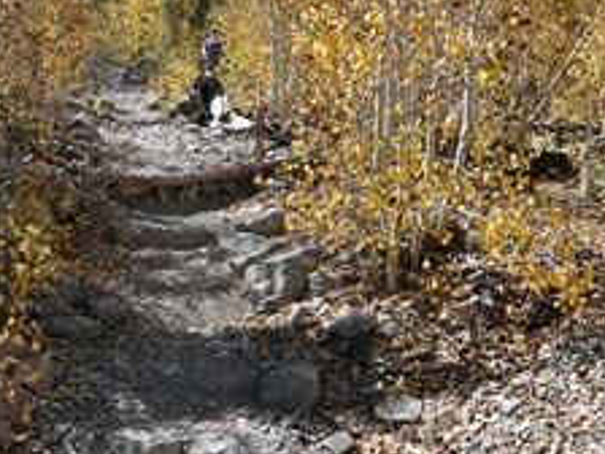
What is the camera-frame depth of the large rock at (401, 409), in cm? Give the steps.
Edge pixels: (374, 409), (423, 409)
Real span parallel to the image plane ~ 36.1 cm
Span in pixels = 423 - 374 = 49 px
Focal length ~ 960 px
Distance = focal length * real span / span in pixels = 960 * 36.1 / 49 = 707.3 cm
